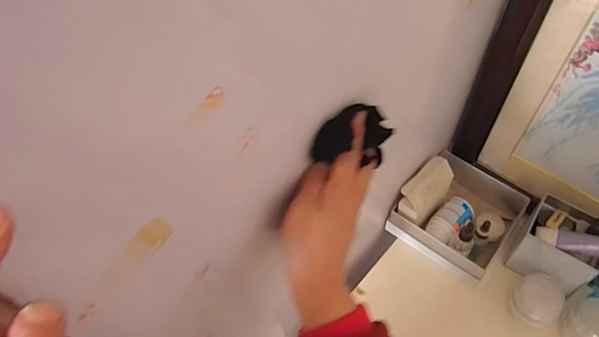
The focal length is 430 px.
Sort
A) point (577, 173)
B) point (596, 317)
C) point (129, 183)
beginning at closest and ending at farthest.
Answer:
point (596, 317)
point (577, 173)
point (129, 183)

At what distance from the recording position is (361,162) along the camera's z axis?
36.1 centimetres

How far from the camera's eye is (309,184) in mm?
352

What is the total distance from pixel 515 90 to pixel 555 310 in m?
0.32

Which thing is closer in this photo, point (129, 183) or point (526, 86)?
point (526, 86)

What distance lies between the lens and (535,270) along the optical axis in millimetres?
551

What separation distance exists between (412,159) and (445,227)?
0.397 feet

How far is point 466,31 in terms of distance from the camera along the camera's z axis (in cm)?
58.0

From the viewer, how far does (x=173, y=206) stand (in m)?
0.76

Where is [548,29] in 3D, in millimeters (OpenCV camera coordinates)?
(310, -172, 496)

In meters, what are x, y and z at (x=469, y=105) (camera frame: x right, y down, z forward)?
(0.270, -0.098, 0.640)

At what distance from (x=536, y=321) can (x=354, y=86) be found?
16.85 inches

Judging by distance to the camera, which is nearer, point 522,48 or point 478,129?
point 522,48

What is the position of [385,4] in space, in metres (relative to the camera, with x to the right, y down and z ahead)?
(0.121, -0.221, 0.584)

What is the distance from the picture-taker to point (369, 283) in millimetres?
610

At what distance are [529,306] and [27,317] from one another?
57.2cm

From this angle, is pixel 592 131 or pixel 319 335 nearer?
pixel 319 335

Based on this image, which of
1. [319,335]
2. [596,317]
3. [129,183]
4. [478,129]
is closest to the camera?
[319,335]

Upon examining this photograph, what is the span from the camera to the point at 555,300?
1.752 ft

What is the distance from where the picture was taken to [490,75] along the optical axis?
1.921ft

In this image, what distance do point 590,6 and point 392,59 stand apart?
255 mm

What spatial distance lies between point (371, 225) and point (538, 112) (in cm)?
29.7

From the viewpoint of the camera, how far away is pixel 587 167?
55.8 cm
